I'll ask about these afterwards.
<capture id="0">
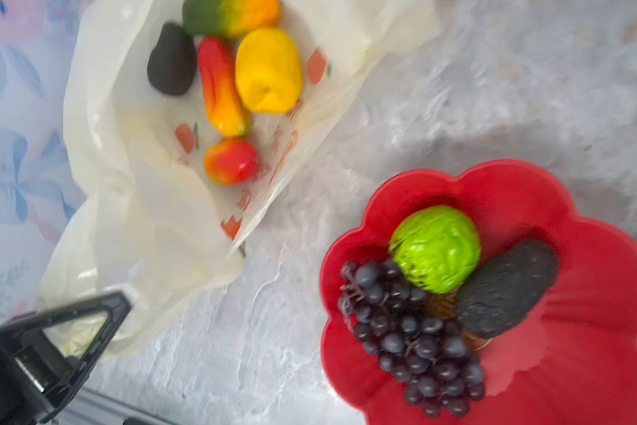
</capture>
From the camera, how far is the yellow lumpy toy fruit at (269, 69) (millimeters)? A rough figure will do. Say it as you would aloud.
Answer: Three hundred seventy-four millimetres
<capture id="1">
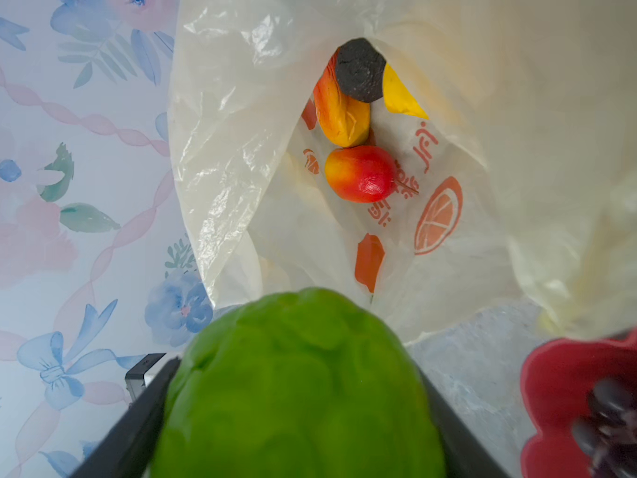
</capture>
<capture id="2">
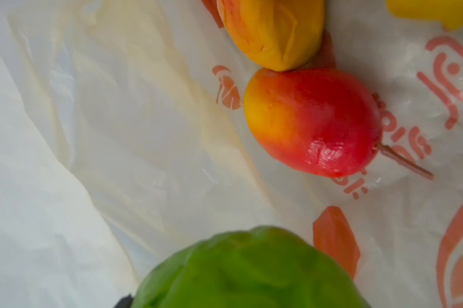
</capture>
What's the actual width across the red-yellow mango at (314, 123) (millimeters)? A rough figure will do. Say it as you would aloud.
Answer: Sixty-three millimetres
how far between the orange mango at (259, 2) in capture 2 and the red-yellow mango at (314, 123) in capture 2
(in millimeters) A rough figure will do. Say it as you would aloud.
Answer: Fifty-three millimetres
